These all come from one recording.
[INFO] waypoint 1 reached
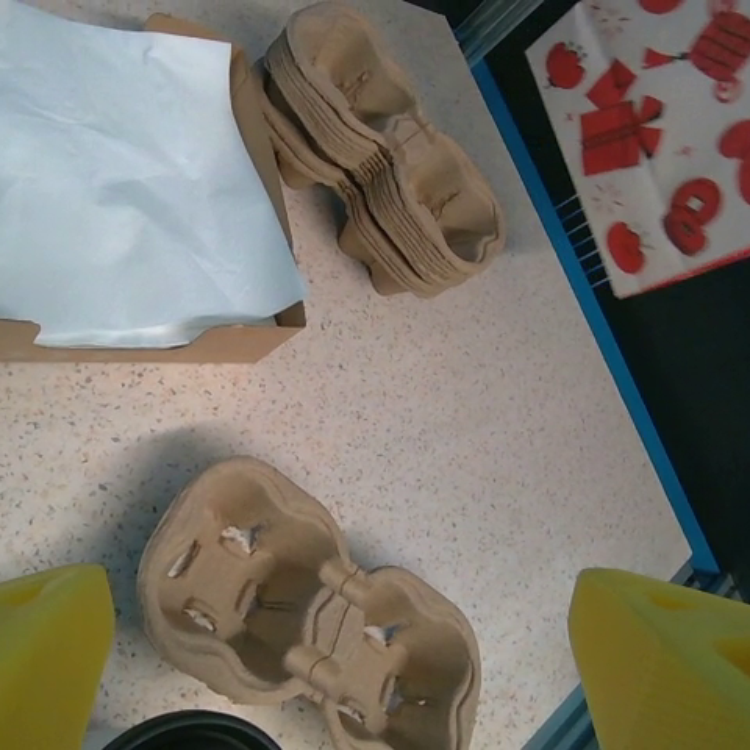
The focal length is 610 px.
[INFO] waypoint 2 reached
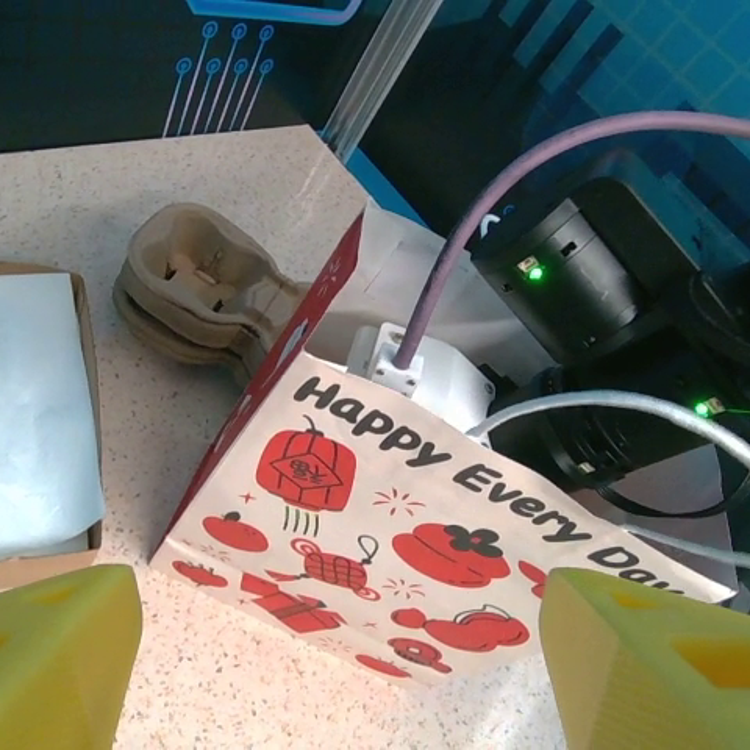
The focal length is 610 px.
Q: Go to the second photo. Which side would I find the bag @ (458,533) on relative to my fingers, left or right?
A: right
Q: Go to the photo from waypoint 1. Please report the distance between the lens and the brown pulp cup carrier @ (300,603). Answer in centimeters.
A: approximately 31 cm
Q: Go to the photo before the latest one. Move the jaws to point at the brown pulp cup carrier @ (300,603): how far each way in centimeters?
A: left: 2 cm / down: 18 cm
